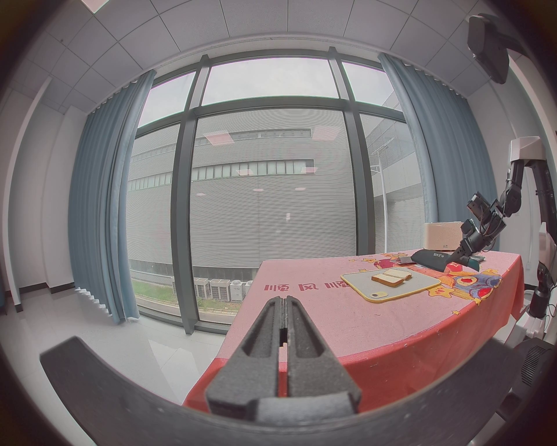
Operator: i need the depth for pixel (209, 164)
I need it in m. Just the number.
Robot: 1.198
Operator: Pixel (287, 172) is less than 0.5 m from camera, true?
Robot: no
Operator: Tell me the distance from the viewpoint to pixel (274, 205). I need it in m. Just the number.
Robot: 1.181
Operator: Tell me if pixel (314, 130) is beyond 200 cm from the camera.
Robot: no
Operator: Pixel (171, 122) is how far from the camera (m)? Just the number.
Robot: 1.133
